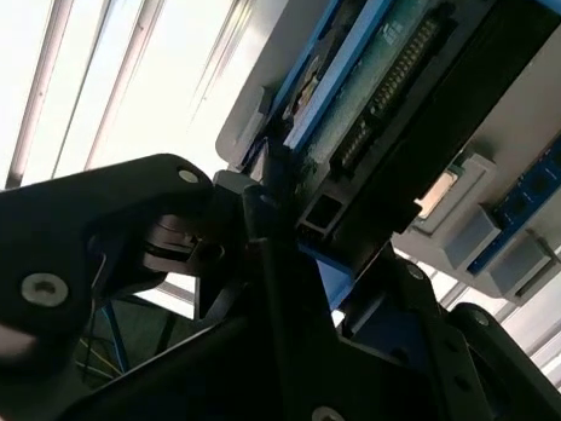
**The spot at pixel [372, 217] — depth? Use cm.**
11.5

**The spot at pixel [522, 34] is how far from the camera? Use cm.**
9.5

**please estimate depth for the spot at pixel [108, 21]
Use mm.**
241

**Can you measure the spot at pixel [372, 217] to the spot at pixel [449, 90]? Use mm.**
33

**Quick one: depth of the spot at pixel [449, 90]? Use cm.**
10.0

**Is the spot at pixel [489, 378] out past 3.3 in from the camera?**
Yes.

